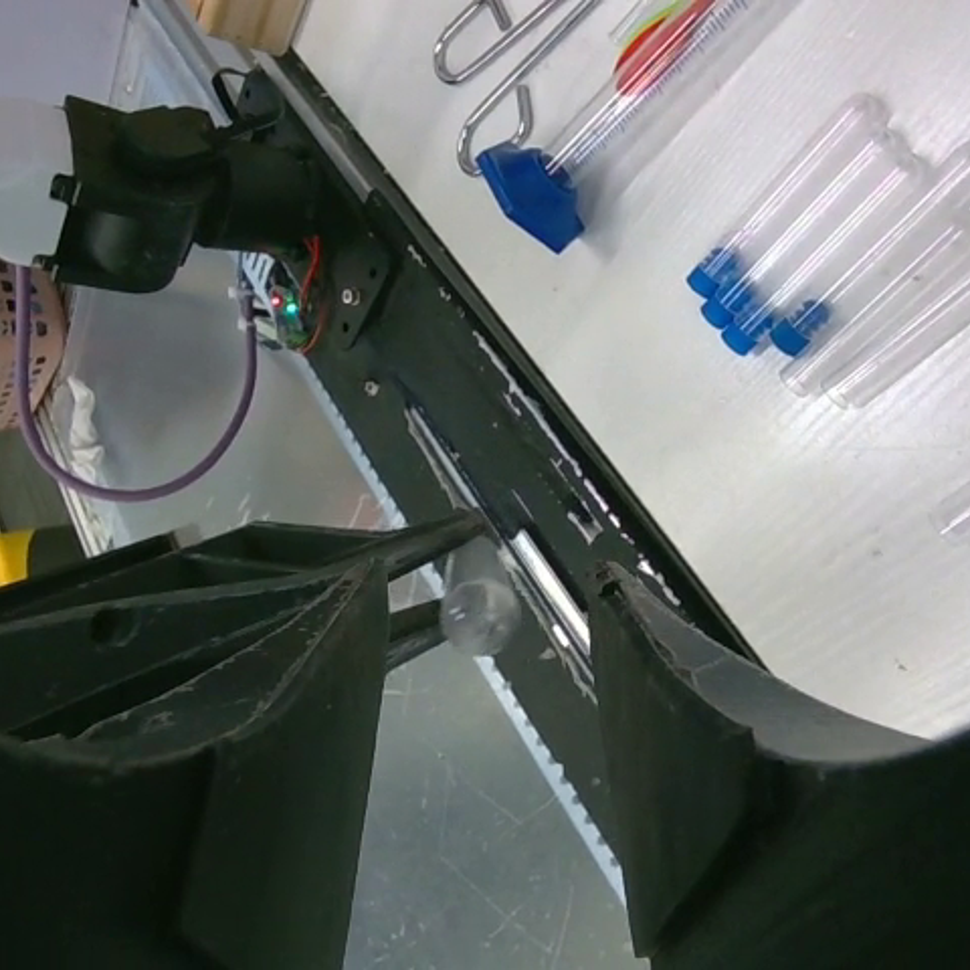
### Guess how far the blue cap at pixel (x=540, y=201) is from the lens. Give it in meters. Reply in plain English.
The camera is separated from the blue cap at pixel (x=540, y=201) by 0.32m.

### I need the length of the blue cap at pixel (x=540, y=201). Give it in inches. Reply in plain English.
Taking its longest dimension, the blue cap at pixel (x=540, y=201) measures about 2in.

